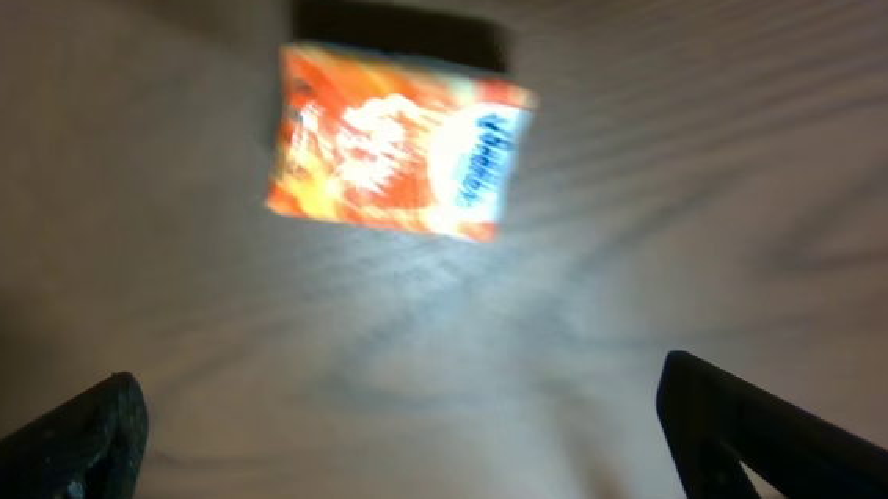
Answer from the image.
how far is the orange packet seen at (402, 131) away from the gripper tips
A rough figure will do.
3 inches
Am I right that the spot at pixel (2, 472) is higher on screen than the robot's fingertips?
no
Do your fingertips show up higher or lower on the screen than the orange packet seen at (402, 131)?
lower
